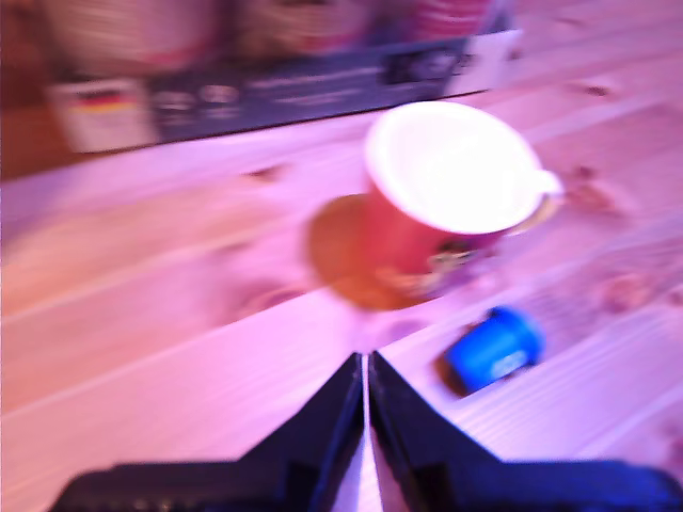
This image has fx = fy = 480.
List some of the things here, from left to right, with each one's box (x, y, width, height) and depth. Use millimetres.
red mug: [362, 101, 201, 197]; 241 mm
blue plastic bottle cap: [445, 306, 99, 87]; 251 mm

